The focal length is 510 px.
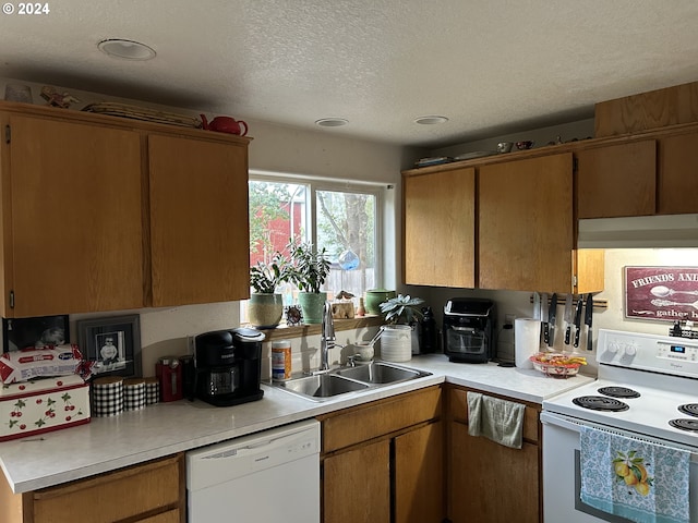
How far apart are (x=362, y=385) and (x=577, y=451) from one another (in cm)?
107

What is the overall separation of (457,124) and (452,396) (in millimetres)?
1531

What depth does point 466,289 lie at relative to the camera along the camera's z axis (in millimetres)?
3490

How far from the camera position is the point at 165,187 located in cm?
214

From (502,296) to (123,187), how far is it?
7.52 feet

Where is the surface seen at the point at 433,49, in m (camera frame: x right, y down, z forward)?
(0.30, -0.75, 1.78)

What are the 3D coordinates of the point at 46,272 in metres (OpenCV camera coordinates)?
(-1.12, 0.04, 1.88)

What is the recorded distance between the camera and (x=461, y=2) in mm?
1440

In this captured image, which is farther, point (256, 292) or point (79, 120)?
point (256, 292)

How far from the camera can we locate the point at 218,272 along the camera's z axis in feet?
7.57

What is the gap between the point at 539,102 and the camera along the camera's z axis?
247 cm

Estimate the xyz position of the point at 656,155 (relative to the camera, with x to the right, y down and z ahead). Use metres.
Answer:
(1.38, -0.48, 2.26)

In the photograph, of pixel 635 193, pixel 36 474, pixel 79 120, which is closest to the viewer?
pixel 36 474

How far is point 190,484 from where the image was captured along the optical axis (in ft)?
6.01

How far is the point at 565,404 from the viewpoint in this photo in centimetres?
227

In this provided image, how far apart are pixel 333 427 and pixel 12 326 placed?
1.40m

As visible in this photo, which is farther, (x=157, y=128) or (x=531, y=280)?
(x=531, y=280)

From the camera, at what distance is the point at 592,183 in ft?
8.11

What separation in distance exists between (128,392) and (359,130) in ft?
6.12

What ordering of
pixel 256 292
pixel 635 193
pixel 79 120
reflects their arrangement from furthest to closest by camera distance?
1. pixel 256 292
2. pixel 635 193
3. pixel 79 120

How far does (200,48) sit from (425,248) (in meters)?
1.97

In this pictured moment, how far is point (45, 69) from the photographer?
1.94 m

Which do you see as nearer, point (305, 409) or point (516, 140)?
point (305, 409)
